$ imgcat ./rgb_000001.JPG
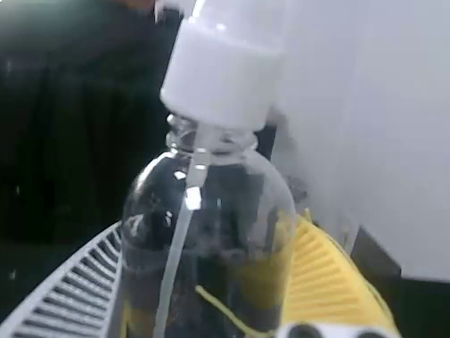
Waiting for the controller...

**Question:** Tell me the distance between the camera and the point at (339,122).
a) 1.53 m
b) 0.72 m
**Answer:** a) 1.53 m

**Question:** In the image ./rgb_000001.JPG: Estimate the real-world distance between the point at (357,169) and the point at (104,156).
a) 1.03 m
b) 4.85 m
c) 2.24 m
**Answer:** a) 1.03 m

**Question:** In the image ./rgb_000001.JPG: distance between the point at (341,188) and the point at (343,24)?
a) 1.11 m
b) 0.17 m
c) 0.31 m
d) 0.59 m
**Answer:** d) 0.59 m

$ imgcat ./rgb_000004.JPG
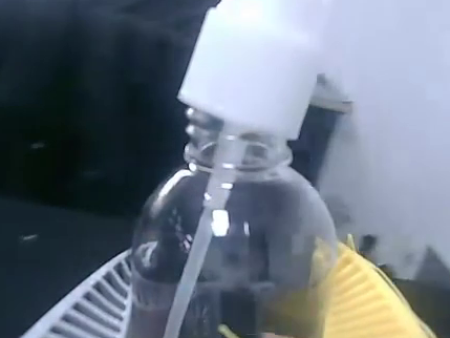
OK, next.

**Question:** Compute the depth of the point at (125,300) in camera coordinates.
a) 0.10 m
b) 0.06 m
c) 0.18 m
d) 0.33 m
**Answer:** a) 0.10 m

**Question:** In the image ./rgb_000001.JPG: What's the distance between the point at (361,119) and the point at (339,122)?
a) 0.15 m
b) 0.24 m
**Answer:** a) 0.15 m

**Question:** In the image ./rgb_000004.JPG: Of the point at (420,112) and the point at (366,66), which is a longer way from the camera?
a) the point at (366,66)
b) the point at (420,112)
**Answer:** a) the point at (366,66)

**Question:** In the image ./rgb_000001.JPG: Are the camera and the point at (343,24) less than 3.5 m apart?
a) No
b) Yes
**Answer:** b) Yes

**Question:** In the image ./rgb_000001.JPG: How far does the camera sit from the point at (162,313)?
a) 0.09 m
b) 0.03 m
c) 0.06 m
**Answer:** a) 0.09 m

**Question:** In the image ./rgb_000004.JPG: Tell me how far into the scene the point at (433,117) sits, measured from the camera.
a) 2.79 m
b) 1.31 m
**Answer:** b) 1.31 m

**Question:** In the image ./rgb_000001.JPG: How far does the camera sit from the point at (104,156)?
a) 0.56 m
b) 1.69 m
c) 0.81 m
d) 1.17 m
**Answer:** a) 0.56 m

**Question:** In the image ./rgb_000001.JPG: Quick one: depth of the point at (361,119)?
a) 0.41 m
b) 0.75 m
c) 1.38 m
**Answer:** c) 1.38 m

